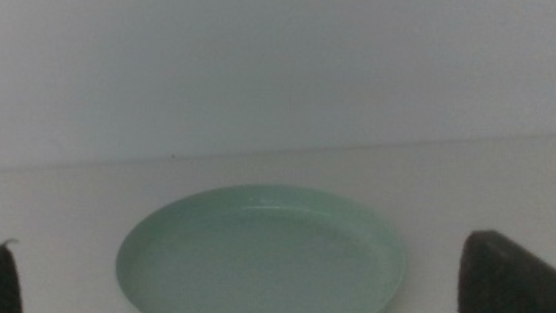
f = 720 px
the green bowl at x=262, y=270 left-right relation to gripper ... right
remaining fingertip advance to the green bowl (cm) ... 29.9
